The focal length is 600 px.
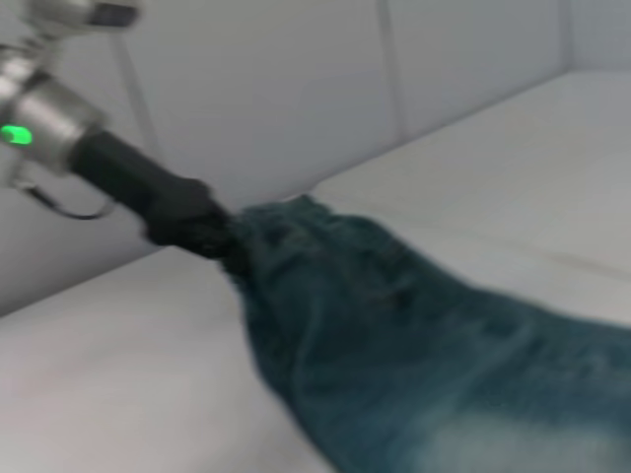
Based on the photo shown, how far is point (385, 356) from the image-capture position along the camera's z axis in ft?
1.426

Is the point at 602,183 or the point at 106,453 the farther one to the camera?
the point at 602,183

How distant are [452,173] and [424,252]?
9.37 inches

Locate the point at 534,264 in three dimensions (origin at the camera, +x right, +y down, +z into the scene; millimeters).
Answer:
(182, 23, 511)

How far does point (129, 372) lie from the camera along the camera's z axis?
1.710 feet

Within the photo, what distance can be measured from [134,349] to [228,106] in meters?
0.363

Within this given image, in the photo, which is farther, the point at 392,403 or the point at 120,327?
the point at 120,327

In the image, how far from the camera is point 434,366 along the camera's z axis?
1.358ft

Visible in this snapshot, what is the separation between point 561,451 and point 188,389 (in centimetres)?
27.6

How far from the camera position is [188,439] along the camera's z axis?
41.3 cm

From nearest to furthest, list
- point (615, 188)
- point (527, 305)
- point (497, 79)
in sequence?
point (527, 305)
point (615, 188)
point (497, 79)

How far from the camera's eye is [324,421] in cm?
39.0

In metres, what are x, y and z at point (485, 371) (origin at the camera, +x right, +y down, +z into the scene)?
(0.108, 0.089, 0.396)

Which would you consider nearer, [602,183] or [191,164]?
[602,183]

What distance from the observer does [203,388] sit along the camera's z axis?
0.468m

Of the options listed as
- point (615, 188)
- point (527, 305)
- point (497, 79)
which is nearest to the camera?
point (527, 305)

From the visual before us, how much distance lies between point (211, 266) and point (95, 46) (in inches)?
11.22

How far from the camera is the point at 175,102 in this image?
29.72 inches

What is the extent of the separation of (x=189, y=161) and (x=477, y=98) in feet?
1.653

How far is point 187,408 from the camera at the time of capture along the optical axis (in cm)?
44.9

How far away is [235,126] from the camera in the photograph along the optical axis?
31.61 inches

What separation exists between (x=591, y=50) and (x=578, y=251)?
655 mm

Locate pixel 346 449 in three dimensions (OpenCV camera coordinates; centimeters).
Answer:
(1.5, 12.8, 36.3)
